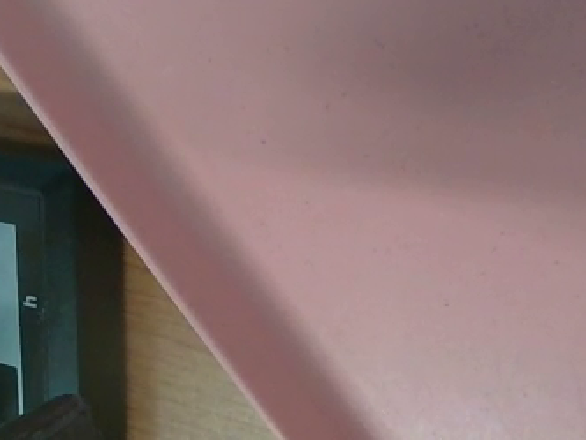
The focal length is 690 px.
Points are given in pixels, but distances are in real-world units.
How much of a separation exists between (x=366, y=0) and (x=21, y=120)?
0.290 feet

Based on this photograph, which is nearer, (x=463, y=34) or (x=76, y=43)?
(x=463, y=34)

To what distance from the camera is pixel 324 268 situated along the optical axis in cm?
13.9

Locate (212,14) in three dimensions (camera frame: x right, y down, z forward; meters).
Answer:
(-0.016, -0.040, 0.137)

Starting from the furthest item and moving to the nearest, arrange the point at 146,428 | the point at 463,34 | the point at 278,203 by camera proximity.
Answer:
the point at 146,428 > the point at 278,203 > the point at 463,34

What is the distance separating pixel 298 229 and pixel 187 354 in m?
0.043

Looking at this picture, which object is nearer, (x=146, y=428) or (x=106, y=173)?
(x=106, y=173)

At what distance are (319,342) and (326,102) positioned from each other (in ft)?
0.159

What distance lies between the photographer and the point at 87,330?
15.7 centimetres

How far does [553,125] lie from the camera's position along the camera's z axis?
11.4 centimetres

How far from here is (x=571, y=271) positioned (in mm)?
118

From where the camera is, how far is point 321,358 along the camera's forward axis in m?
0.142

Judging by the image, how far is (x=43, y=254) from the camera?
0.150m

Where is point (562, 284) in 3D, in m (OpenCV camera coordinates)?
(0.048, 0.012, 0.119)

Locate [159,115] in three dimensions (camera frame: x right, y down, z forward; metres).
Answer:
(-0.027, -0.022, 0.147)

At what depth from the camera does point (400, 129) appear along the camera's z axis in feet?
0.413

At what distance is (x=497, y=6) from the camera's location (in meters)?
0.114

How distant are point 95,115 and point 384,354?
7.7 cm

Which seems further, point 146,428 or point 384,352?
point 146,428

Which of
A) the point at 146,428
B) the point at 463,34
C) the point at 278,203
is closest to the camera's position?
the point at 463,34

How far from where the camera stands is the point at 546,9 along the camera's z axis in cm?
11.0

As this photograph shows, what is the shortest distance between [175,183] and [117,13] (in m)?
0.037
